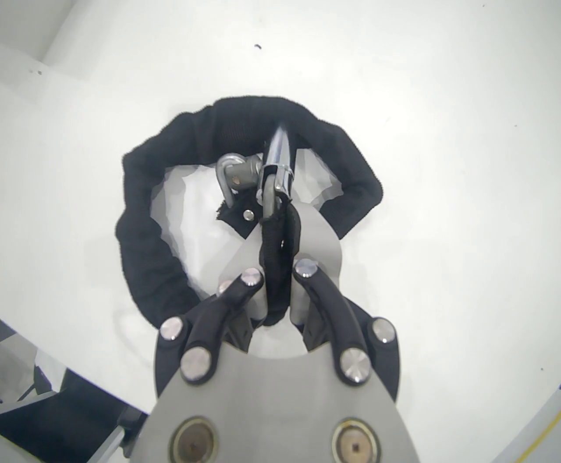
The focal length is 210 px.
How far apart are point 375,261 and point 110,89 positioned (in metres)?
0.22

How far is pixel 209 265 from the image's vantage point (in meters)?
0.15

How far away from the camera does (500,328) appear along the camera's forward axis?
0.567ft

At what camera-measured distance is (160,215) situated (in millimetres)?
140

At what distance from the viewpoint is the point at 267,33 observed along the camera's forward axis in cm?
12.9

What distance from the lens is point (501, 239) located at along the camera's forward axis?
162 millimetres

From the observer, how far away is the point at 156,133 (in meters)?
0.13

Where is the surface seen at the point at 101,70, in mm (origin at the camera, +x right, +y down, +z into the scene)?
(-117, -100, 125)

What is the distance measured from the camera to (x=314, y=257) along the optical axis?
0.307 feet

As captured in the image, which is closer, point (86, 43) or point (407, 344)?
point (86, 43)

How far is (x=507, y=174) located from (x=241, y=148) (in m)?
0.21

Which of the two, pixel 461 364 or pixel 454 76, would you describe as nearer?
pixel 454 76

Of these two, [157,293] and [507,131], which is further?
[507,131]

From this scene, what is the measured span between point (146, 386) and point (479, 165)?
30.9 centimetres

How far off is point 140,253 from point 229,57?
0.13 metres

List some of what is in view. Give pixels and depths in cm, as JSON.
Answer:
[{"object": "sleeve", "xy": [144, 218], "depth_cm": 12.3}]

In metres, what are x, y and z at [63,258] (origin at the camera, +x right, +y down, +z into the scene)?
(-0.155, 0.025, 0.140)

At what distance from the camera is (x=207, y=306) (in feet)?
0.24
